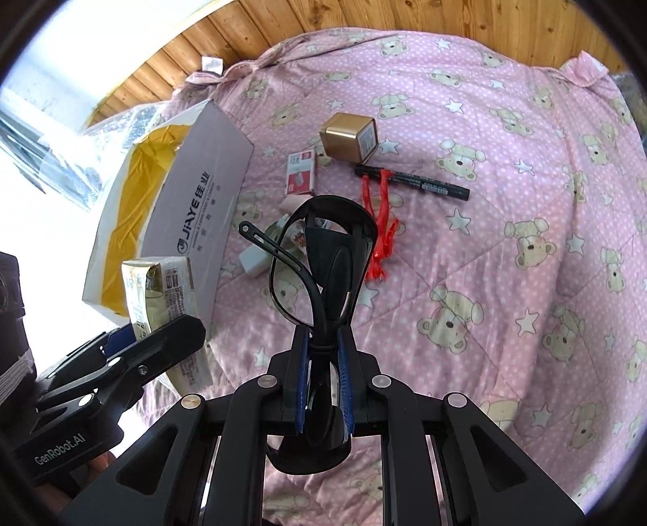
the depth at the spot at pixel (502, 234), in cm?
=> 20.8 cm
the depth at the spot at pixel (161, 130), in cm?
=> 30.4 cm
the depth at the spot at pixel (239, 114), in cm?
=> 40.4 cm
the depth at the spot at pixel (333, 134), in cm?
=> 25.6 cm
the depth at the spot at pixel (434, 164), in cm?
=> 25.4 cm
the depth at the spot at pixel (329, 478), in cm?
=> 19.7 cm
